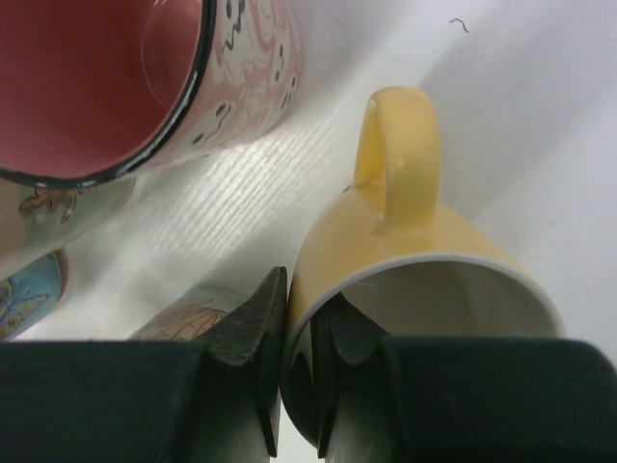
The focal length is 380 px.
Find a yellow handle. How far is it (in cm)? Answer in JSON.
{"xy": [399, 149], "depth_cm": 9.1}
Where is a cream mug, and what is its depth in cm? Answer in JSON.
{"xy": [388, 246], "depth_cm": 9.8}
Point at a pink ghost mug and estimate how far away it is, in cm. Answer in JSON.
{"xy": [117, 87], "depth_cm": 15.9}
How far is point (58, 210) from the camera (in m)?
0.154
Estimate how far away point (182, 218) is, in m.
0.217
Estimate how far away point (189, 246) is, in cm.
22.1
